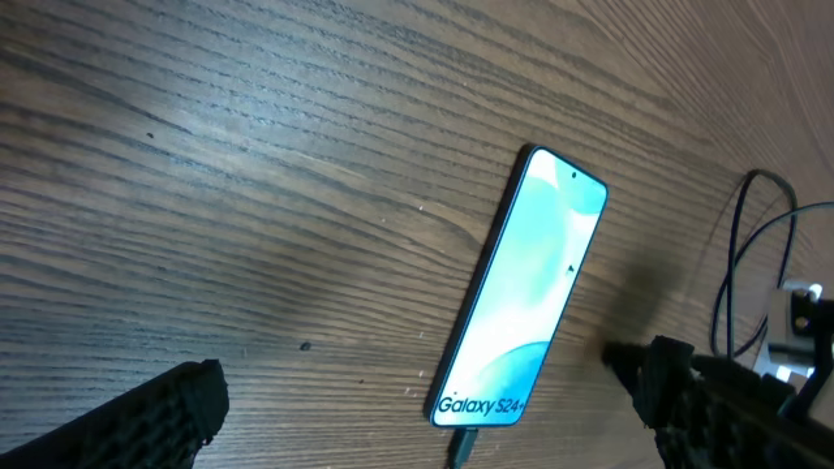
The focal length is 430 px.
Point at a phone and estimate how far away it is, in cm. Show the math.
Pixel: (551, 206)
Edge pixels: (466, 426), (568, 162)
Apparent span = √((568 - 466)² + (426 - 162)²) = 283 px
True span ≈ 15.5 cm
Distance = focal length × true span / apparent span = 430 × 15.5 / 283 = 23.6 cm
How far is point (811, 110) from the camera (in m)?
0.425
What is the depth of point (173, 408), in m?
0.079
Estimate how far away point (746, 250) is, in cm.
41.9
